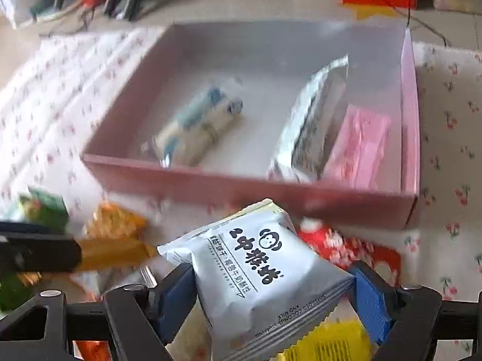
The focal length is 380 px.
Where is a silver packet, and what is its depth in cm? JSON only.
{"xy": [298, 158], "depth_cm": 26.1}
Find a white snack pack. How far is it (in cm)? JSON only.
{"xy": [264, 287], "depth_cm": 12.2}
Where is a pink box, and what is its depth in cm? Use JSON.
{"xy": [261, 61], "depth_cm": 38.4}
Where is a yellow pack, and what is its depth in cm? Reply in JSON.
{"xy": [341, 347], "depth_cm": 19.6}
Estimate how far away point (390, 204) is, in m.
0.23
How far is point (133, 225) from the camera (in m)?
0.27
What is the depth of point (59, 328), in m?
0.07
